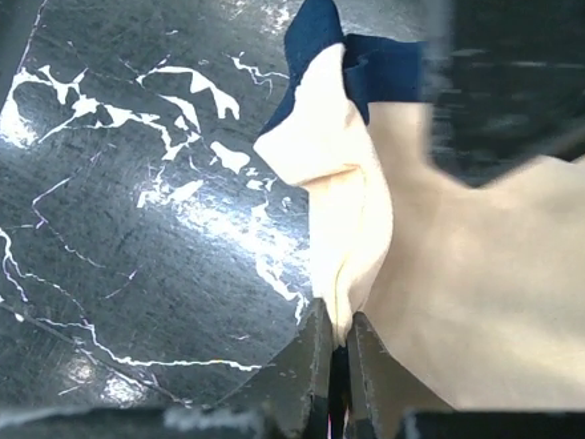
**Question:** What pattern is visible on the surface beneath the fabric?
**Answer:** White, marble-like veining

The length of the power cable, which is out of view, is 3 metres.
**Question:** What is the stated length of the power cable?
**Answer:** The stated length of the power cable is 3 metres.

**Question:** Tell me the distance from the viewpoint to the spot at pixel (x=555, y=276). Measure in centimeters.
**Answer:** 14.7 cm

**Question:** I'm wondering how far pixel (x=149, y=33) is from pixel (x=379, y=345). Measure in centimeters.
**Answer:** 14.3 cm

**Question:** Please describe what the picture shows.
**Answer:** The picture shows a gripper pinching a cream-coloured cloth with a dark blue border above a glossy, dark, marble-patterned surface.

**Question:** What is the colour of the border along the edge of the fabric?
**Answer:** The border of the fabric is dark blue.

